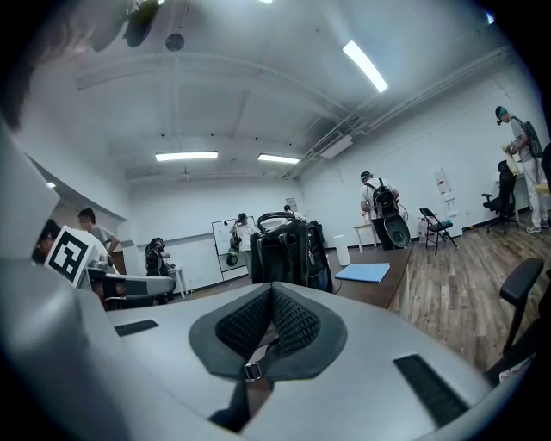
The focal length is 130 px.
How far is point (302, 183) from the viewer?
5.21 m

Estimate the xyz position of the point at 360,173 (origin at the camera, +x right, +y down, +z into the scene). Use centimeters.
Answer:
(249.1, -127.6, 326.4)

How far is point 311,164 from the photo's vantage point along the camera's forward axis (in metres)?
4.67

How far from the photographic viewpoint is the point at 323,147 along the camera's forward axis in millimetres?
3259

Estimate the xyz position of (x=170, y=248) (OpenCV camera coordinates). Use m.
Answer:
(-2.705, 0.809, 2.851)

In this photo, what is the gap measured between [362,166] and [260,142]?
9.704 ft

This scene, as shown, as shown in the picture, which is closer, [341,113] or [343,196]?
[341,113]

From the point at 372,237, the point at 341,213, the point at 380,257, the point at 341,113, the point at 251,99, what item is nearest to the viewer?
the point at 380,257

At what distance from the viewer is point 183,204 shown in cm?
324.6

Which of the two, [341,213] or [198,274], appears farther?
[341,213]

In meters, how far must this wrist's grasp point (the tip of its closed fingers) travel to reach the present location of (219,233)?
3.60

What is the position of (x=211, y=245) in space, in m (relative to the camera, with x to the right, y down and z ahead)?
(-1.723, 0.777, 3.339)

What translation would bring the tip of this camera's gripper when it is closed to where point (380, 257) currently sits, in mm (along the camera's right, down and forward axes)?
(621, 174, 503)

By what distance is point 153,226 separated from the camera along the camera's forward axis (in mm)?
2754

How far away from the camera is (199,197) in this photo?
348.6 centimetres

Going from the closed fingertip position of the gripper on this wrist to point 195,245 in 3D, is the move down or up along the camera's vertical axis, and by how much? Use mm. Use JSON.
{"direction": "down", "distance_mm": 707}

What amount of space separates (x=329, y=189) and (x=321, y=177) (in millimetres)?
552

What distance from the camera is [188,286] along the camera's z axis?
2.79 meters

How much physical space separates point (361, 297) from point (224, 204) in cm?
393.2

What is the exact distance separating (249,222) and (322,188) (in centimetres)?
282.1

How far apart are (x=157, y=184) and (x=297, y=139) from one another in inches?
170.32

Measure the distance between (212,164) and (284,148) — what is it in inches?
87.69

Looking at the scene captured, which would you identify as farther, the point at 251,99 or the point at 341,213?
the point at 341,213

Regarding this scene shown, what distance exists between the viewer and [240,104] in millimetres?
2013

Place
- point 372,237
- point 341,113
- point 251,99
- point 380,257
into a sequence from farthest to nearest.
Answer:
point 372,237 > point 341,113 > point 251,99 > point 380,257

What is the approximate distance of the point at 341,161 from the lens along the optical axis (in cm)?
370.1

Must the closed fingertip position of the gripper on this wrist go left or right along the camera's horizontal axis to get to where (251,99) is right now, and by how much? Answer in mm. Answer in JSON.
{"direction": "left", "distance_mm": 418}
